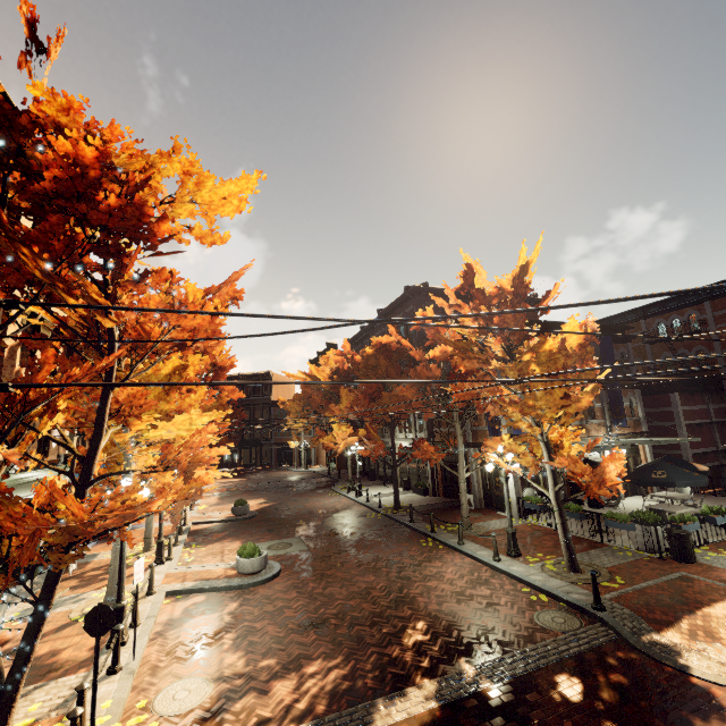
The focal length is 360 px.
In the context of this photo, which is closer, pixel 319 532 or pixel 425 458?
pixel 425 458

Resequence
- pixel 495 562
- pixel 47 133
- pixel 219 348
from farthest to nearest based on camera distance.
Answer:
pixel 219 348, pixel 495 562, pixel 47 133

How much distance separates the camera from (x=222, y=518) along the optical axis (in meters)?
20.8

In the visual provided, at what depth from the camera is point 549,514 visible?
16.7 metres

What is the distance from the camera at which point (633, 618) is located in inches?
324

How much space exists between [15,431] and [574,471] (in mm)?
12415

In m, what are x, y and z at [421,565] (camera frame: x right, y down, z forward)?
(2.01, 6.95, 12.46)

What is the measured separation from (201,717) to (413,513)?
14521 mm

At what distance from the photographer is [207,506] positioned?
84.2 ft

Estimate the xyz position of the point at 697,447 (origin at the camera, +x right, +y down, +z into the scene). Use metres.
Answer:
(19.54, 4.94, 21.23)

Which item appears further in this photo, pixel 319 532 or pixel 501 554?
pixel 319 532

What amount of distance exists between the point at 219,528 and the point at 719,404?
30.9 meters

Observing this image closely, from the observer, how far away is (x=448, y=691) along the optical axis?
21.3ft

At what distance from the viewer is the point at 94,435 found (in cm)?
644

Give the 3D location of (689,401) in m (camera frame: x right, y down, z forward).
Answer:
(19.58, 2.28, 21.80)

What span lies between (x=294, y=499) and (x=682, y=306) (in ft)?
100

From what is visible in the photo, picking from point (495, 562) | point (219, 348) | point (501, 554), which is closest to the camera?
point (495, 562)

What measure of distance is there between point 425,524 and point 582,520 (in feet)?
21.5

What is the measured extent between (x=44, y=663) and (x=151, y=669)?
2.50m

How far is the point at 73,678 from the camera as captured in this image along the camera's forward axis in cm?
725

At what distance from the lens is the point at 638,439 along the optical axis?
1986 cm

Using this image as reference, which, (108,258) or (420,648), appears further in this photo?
(420,648)

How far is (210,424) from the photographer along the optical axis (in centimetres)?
658
